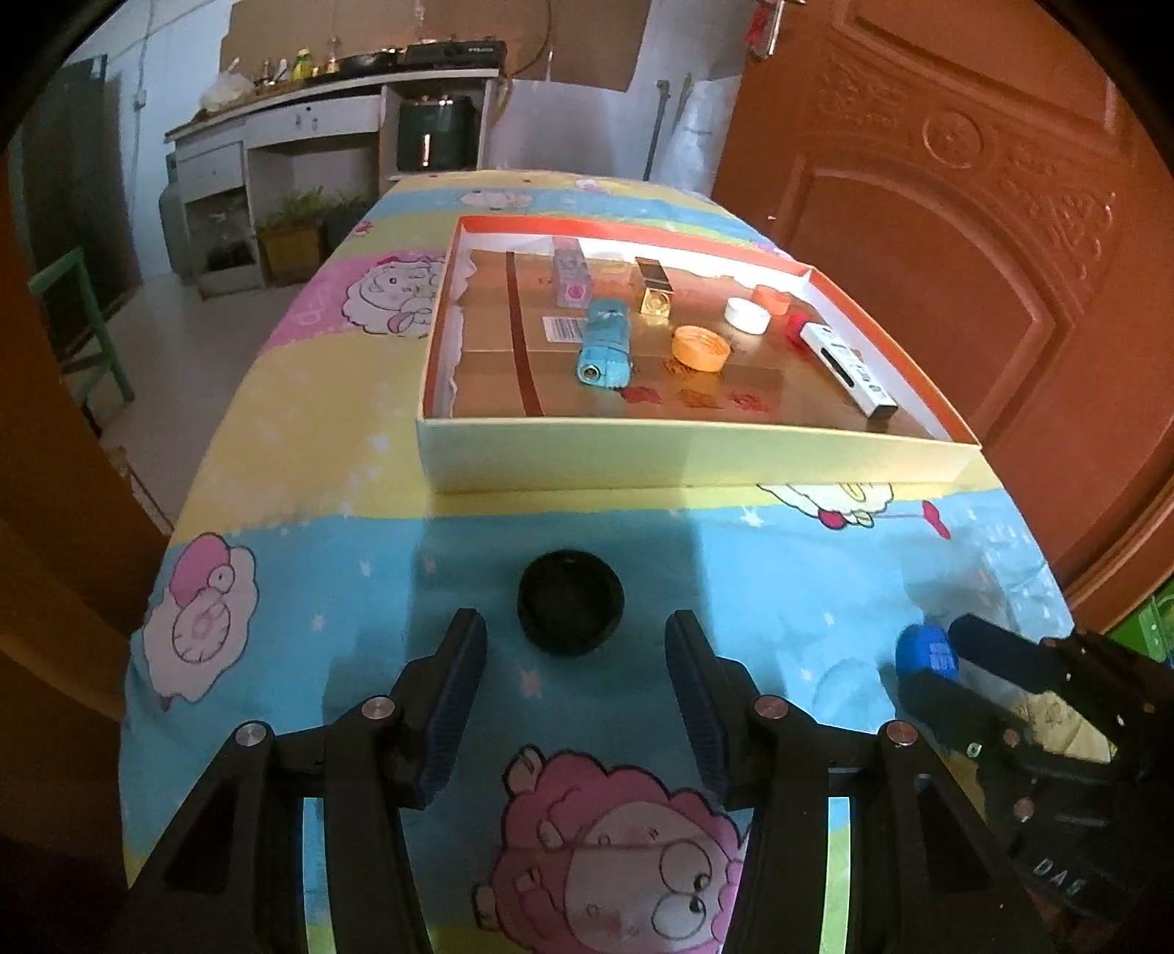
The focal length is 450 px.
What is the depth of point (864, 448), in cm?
17.1
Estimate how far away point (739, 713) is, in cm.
7.7
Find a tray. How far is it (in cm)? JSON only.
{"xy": [698, 448], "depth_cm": 15.5}
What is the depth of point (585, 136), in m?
1.415
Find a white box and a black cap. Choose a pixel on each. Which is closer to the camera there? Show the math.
White box: at (848, 362), depth ≈ 23.1 cm
Black cap: at (571, 602), depth ≈ 12.6 cm
Depths: 12.6 < 23.1
Closer to the camera: black cap
